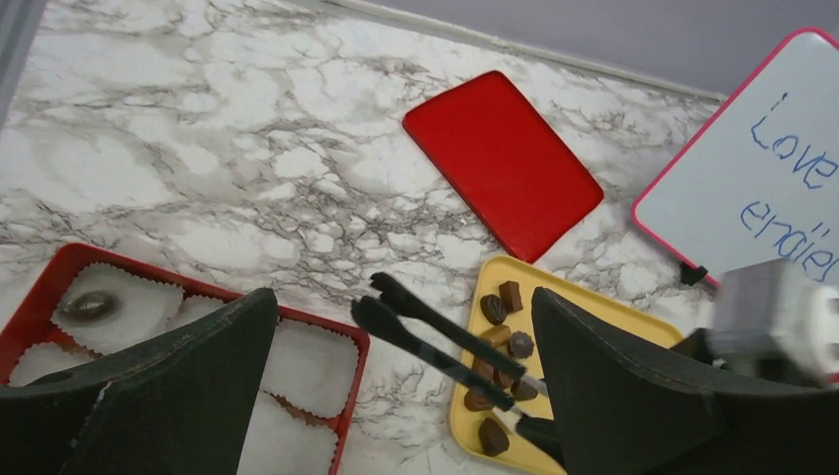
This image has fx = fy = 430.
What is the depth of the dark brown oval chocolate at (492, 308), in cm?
47.2
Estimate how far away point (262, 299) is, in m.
0.14
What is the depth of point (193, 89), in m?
0.47
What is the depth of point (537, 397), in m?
0.47
